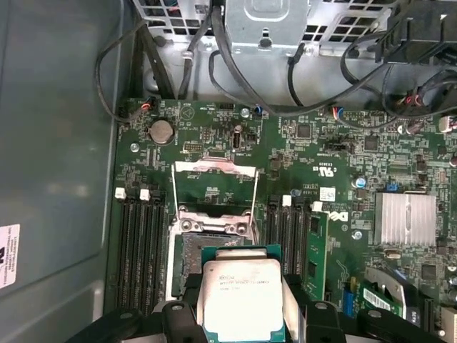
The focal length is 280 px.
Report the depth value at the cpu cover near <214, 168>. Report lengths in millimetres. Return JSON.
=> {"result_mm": 244}
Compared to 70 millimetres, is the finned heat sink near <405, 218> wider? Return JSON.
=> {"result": false}
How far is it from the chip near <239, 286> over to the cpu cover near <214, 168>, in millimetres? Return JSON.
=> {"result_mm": 115}
